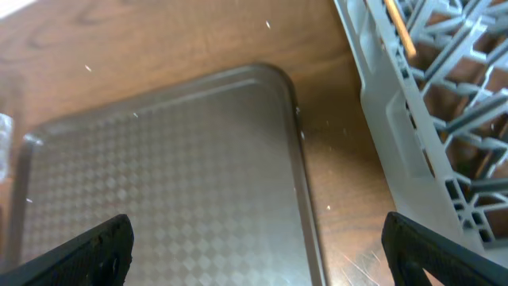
In a straight line, how far is the tray at (x=180, y=158) from the fingertips? Tell me briefly. 0.237 m away.
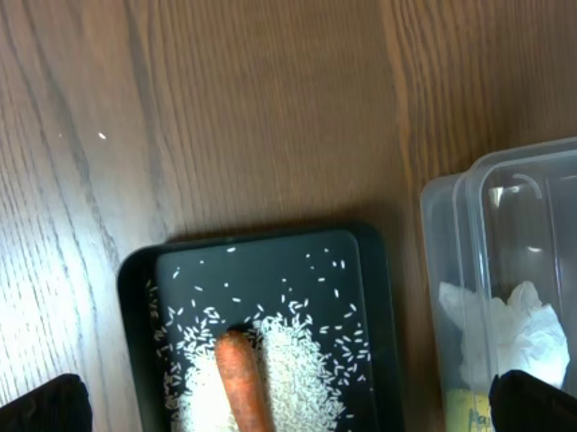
In a straight line, how far is the carrot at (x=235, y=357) from the fingertips? Tell me briefly. 0.231 m away.
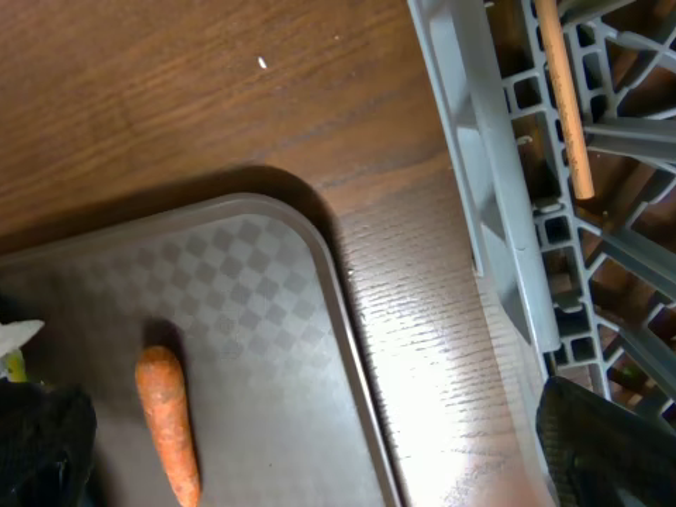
In a straight line, how far is the tray at (x=217, y=268) from the fingertips? Tell me briefly. 0.193 m away.
